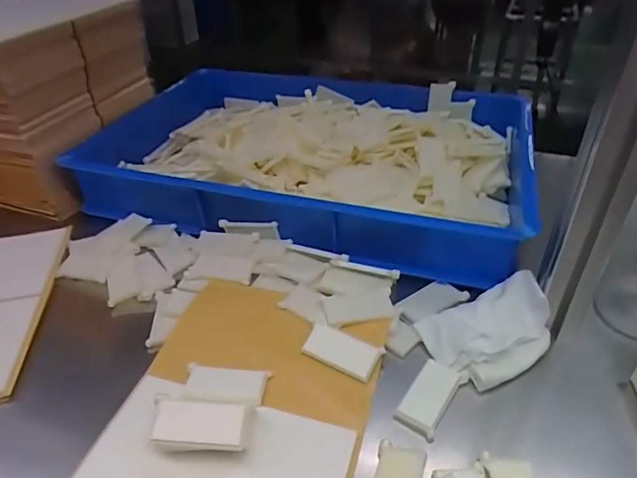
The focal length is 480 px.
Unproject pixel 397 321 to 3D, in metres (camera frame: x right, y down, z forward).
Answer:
(0.081, 0.086, 0.499)

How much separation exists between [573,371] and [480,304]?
11.7 cm

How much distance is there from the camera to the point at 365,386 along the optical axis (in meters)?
0.452

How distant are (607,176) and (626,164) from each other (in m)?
0.015

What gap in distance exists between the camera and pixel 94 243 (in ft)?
2.057

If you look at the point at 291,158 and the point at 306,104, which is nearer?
the point at 291,158

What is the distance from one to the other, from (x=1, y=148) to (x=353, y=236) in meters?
0.502

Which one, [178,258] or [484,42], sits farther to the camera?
[484,42]

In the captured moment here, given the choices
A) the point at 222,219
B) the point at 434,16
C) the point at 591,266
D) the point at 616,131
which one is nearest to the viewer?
the point at 616,131

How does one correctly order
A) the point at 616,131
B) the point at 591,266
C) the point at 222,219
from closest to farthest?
the point at 616,131 → the point at 591,266 → the point at 222,219

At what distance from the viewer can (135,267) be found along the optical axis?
1.928ft

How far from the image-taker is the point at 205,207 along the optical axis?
1.983ft

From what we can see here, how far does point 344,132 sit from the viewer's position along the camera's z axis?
26.83 inches

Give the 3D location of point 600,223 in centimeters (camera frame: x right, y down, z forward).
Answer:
(23.9, -1.3, 40.7)

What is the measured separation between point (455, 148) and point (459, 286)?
0.215 metres

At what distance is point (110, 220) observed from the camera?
26.61 inches

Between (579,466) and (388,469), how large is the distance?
248 mm

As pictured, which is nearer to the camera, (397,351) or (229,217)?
(397,351)

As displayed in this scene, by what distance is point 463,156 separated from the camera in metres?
0.658

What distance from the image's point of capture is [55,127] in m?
0.657

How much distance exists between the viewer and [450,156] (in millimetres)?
637

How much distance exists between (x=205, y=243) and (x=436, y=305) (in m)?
0.292

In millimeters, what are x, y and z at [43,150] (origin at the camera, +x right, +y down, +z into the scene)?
(-372, -120, 650)
